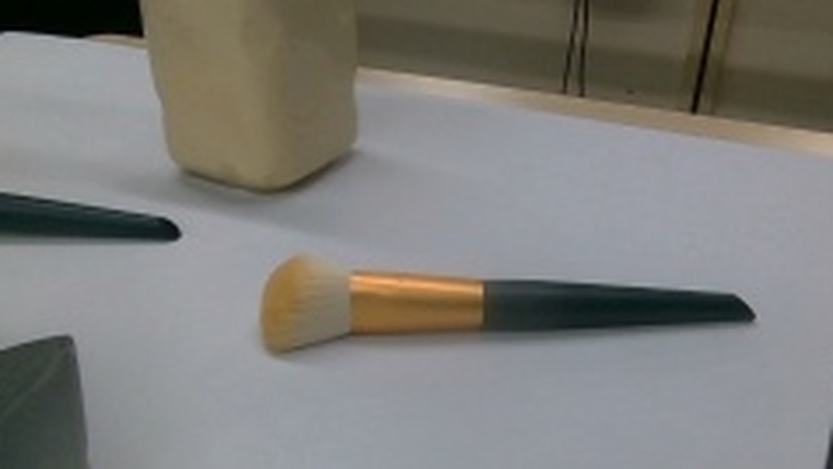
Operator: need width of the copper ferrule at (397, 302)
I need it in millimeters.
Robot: Maybe 19 millimeters.
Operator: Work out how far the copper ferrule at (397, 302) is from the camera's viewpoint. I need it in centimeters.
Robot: About 26 centimeters from the camera.
